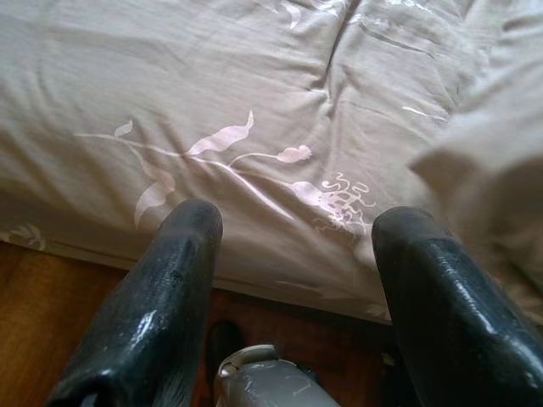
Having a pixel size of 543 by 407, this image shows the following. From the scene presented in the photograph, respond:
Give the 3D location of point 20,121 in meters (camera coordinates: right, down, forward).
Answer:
(-0.223, -0.075, 0.300)

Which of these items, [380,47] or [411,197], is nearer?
[411,197]

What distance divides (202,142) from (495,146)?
237mm

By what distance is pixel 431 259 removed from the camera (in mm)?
70

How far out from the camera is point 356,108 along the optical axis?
0.34 meters

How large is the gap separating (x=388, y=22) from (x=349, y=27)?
0.05 metres

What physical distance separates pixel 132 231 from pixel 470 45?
42.1 centimetres

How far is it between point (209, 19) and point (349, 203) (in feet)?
0.78

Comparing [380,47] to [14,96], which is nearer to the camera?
[14,96]

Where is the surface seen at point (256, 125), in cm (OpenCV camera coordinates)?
(-1.5, -7.6, 32.0)

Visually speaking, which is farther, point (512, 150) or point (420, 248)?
point (512, 150)

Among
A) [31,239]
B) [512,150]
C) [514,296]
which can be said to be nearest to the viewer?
[512,150]

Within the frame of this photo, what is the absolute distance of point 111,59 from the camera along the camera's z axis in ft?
1.05

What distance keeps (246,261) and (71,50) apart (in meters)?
0.26

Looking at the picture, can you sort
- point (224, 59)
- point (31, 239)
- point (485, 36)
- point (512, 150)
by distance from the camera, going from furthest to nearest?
point (31, 239)
point (485, 36)
point (224, 59)
point (512, 150)

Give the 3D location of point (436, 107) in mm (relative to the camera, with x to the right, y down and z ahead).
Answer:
(173, -104, 355)

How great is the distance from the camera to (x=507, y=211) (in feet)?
0.84

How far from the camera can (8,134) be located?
0.985 feet

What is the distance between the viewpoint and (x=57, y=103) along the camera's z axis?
0.995 feet

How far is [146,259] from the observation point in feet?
0.22

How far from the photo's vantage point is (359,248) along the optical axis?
0.31 meters

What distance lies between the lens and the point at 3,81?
0.30m

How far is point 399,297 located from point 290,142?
0.25 m
